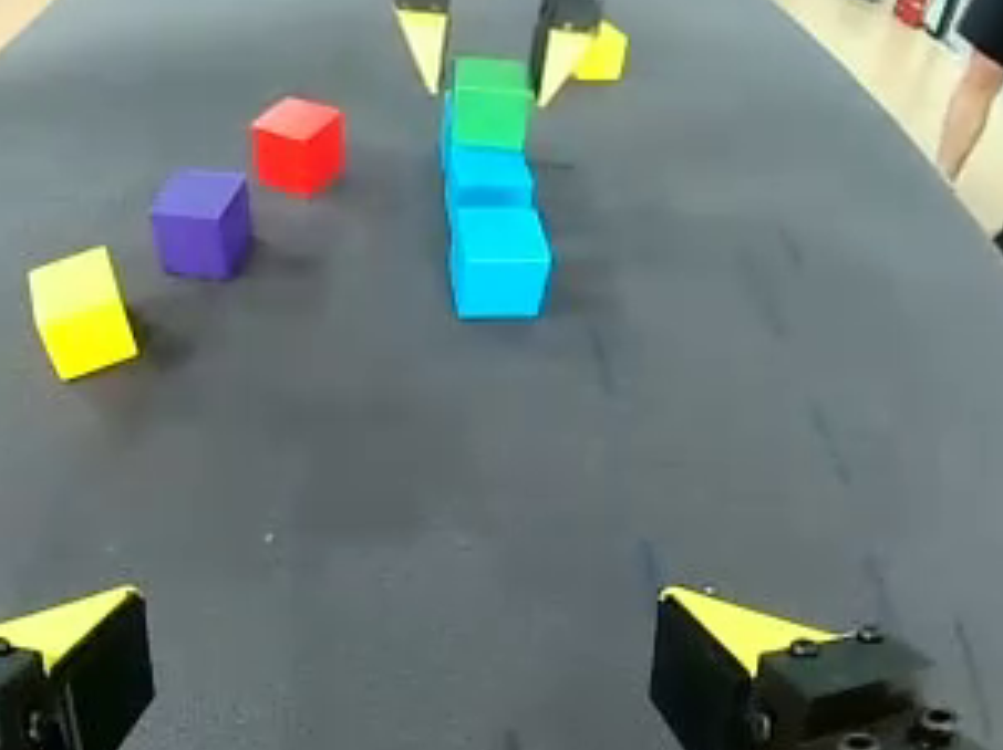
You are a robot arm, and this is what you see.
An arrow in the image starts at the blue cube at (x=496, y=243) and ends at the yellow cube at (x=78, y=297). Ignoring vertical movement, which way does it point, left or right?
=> Left.
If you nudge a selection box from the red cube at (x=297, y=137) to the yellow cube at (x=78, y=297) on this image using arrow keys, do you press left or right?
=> Left.
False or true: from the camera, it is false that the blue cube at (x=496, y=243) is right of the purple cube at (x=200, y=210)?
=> False.
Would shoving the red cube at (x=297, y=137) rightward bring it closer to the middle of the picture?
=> Yes.
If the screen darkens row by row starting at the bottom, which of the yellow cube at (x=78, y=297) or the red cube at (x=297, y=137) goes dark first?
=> The yellow cube.
